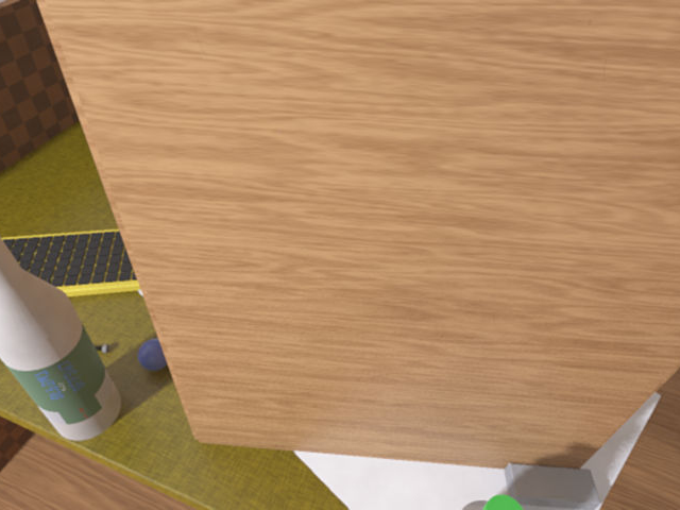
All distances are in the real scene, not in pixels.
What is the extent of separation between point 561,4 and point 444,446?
1.473 ft

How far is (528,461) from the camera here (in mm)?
550

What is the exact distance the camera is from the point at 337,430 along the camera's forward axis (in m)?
0.53

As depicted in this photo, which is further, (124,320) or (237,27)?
(124,320)

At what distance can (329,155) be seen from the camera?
0.929 ft

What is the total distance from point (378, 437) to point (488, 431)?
4.46 inches

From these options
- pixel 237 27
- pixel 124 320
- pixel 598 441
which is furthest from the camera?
pixel 124 320

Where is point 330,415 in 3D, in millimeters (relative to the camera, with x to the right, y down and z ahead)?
(-10, 165, 504)

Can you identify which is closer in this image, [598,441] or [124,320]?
[598,441]

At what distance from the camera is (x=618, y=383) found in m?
0.43

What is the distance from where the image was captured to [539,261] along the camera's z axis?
0.33 metres

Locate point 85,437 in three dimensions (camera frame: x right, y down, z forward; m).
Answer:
(-0.295, 0.211, 0.562)

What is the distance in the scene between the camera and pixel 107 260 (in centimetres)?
74.4

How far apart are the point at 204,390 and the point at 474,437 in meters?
0.28

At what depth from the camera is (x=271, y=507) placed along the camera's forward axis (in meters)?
0.53

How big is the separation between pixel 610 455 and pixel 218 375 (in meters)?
0.47

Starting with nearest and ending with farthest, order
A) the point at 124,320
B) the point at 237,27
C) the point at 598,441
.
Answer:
the point at 237,27 → the point at 598,441 → the point at 124,320

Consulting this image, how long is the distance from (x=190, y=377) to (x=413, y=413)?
0.22 meters

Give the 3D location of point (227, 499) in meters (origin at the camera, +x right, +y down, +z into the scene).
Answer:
(-0.121, 0.264, 0.528)

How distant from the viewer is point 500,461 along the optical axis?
554 millimetres

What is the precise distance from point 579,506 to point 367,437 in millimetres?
238

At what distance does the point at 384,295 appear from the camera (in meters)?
0.37
